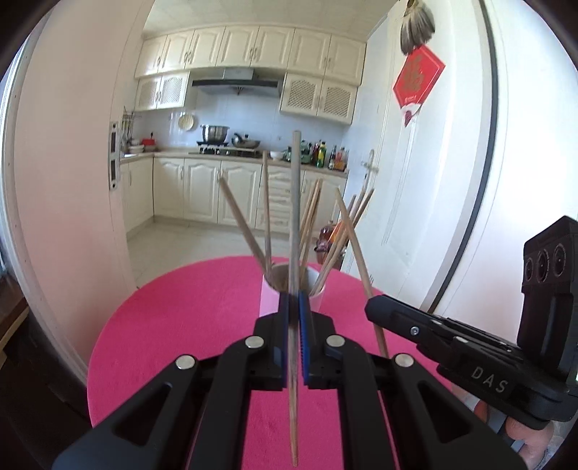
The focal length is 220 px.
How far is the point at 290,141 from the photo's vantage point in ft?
7.514

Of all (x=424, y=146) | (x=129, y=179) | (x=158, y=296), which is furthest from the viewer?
(x=129, y=179)

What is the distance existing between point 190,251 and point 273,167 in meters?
1.068

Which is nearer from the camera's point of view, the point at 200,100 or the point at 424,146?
the point at 424,146

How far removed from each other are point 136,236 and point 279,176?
1562 millimetres

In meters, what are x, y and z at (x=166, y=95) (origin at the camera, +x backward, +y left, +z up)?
(-1.806, 1.401, 1.648)

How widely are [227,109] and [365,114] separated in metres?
1.521

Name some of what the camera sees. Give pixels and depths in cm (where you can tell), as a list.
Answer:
- white door (452, 181): 43.4 cm
- pink cup (269, 300): 26.2 cm
- paler chopstick (356, 250)

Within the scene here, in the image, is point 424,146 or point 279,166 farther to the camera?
point 279,166

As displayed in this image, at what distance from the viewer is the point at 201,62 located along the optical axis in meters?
1.594

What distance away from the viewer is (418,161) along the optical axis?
611 millimetres

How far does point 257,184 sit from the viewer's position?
2.050 meters

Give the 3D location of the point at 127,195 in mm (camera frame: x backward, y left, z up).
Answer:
(-1592, 1493, 425)

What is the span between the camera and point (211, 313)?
0.337 metres

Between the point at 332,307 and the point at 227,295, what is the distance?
19.6 centimetres

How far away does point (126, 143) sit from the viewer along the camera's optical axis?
190.1 centimetres

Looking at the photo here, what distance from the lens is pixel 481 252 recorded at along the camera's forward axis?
0.362 metres

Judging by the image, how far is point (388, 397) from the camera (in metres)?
0.062
